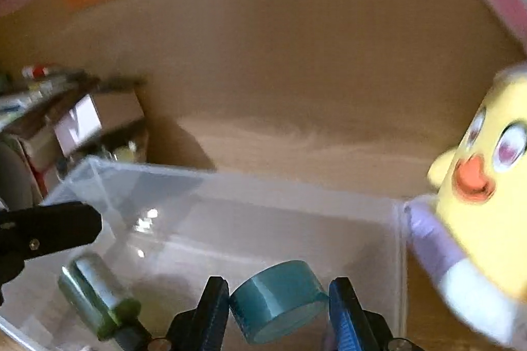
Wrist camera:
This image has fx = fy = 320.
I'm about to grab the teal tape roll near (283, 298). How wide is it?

Just about 3.5 cm.

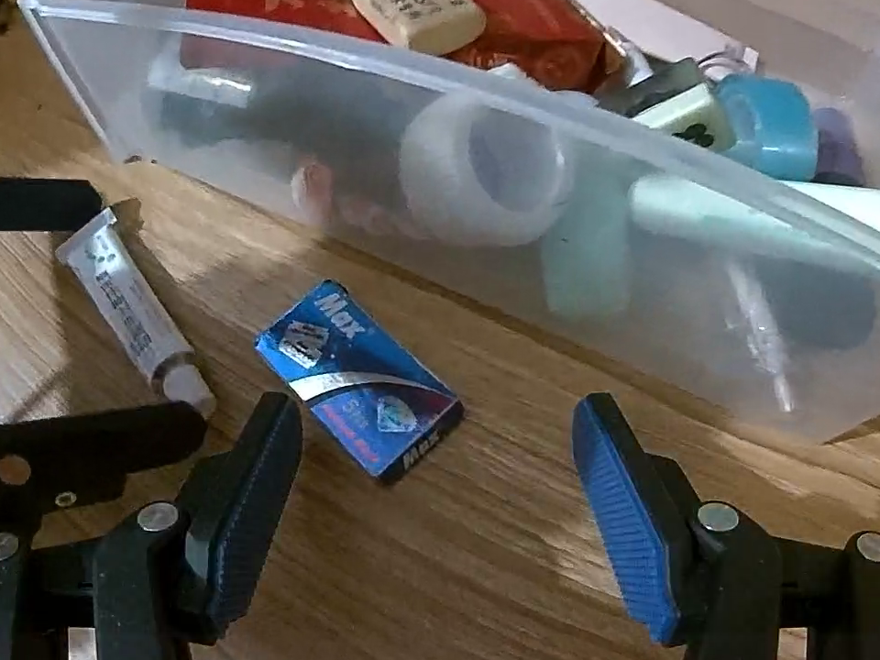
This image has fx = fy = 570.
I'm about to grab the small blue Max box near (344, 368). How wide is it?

Just about 2.6 cm.

